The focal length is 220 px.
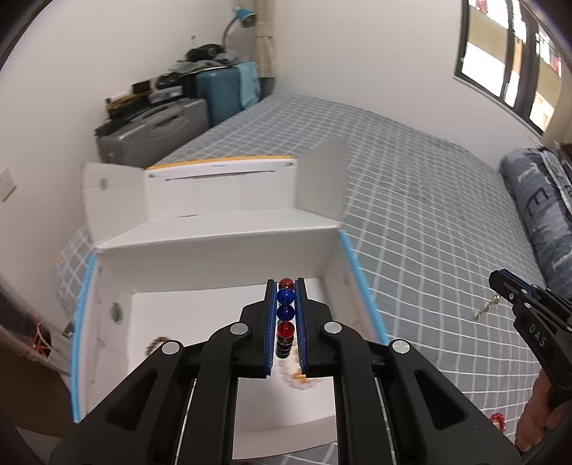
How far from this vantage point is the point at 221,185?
17.32 inches

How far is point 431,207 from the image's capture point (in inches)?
21.53

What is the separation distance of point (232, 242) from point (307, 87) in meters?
1.13

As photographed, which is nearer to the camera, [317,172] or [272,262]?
[272,262]

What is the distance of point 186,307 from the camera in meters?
0.29

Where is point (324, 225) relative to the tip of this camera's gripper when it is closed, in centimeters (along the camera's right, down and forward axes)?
(4.9, -4.7, 13.7)

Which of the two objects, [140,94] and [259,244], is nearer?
[259,244]

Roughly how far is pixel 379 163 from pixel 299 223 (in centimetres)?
56.9

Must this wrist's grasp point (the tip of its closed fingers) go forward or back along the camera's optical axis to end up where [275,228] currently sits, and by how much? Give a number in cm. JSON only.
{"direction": "forward", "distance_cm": 12.7}

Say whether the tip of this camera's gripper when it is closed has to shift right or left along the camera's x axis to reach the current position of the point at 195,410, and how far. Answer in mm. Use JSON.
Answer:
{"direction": "left", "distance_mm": 22}

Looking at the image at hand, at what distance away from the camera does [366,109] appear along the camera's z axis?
3.160ft

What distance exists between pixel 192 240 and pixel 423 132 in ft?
3.84

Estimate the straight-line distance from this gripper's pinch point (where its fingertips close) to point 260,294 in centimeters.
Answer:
20.5

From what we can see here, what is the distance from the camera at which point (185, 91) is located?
2.370 ft

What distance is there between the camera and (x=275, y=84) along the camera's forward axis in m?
1.07

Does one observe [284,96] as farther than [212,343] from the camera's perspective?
Yes

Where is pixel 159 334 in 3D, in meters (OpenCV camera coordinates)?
(-0.183, 0.145, 0.259)

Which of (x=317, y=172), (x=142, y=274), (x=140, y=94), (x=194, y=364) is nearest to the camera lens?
(x=194, y=364)

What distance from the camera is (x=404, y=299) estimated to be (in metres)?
0.33

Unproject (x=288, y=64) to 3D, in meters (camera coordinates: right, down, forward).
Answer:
(0.022, -0.940, 0.948)

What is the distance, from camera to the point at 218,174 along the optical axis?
0.43 m

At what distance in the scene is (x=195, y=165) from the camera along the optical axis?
41.8 centimetres

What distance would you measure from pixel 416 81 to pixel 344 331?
3.963 feet

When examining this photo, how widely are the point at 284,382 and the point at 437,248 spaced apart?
0.44 m

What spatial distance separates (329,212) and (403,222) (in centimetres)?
28.8

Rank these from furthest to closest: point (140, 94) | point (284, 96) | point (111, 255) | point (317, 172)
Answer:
point (284, 96) → point (140, 94) → point (317, 172) → point (111, 255)

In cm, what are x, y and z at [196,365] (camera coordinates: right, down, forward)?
(-3.0, 4.5, 6.1)
